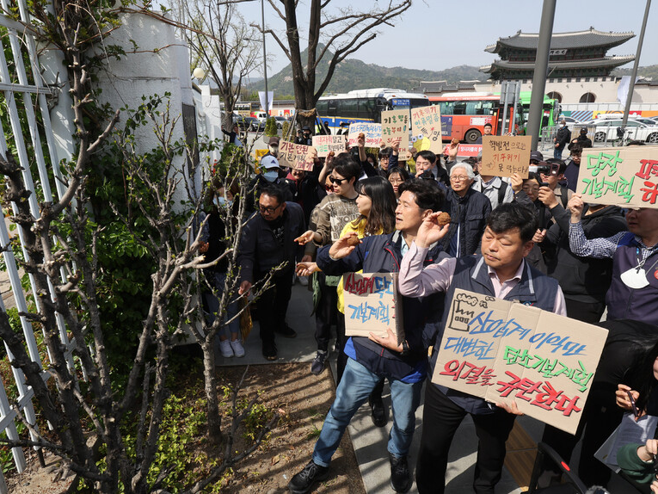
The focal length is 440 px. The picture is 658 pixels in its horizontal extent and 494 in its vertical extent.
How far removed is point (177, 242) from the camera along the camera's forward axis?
3.23 m

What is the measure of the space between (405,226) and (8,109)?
2.32 meters

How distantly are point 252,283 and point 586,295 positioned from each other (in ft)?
8.71

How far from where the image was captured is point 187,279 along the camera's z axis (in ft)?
10.9

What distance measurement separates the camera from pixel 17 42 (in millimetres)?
2397

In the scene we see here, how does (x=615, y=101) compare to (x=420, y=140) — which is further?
(x=615, y=101)

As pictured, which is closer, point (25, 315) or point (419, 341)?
point (25, 315)

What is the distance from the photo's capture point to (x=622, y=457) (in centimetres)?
194

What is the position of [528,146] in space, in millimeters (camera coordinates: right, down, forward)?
(1950, -982, 4356)

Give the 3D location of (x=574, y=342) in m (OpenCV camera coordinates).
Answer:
(1.05, 0.41, 1.92)

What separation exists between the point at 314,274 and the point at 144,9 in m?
2.47

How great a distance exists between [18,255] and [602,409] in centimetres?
357

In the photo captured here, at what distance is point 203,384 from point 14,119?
92.5 inches

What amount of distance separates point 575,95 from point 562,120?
21.6 metres

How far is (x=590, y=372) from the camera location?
1923mm

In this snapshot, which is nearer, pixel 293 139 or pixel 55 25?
pixel 55 25

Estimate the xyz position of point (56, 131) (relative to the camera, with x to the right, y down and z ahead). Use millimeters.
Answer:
(-1848, -784, 2902)

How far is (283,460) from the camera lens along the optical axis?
9.66ft

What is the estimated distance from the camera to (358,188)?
12.0 ft

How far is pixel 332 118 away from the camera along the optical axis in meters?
27.1

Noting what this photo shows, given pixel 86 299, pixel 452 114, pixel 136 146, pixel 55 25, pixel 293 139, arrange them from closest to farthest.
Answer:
1. pixel 86 299
2. pixel 55 25
3. pixel 136 146
4. pixel 293 139
5. pixel 452 114

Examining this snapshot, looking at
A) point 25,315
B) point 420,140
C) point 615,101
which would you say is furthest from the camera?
point 615,101

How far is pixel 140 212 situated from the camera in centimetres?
315
